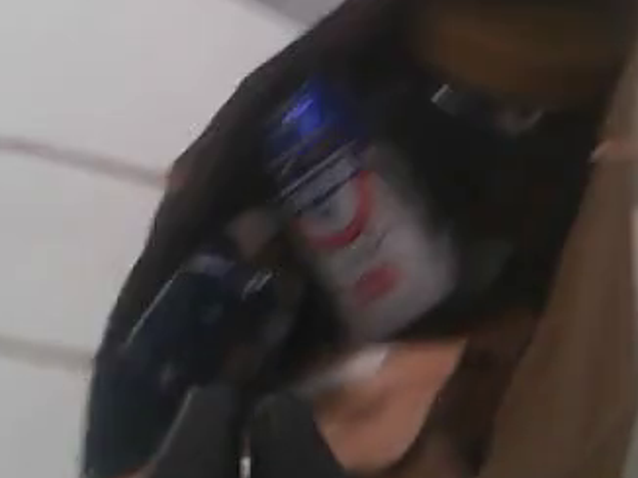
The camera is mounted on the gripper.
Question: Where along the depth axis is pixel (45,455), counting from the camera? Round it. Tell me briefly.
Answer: 47 cm.

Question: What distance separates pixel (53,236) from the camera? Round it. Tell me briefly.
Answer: Around 55 cm.

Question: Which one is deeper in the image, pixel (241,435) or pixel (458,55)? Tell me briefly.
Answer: Looks like pixel (458,55).

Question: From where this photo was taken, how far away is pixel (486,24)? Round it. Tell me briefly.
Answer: Approximately 34 cm.

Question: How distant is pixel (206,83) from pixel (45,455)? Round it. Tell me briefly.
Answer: Roughly 28 cm.

